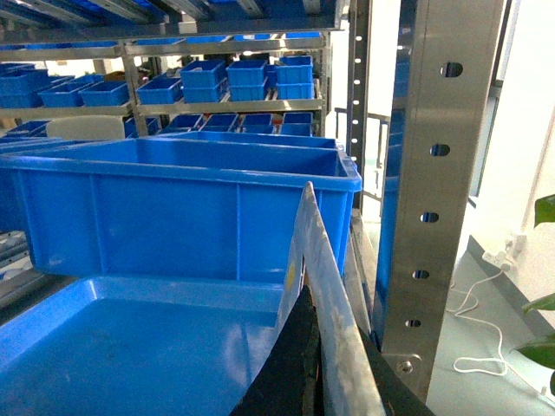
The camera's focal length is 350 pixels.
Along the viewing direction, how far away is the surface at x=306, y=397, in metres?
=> It's roughly 0.061 metres from the lens.
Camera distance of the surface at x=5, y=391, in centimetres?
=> About 31.8 centimetres from the camera.
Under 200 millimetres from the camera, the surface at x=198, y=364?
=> no
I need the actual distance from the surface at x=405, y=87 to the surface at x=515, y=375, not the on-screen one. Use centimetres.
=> About 146.2 centimetres.
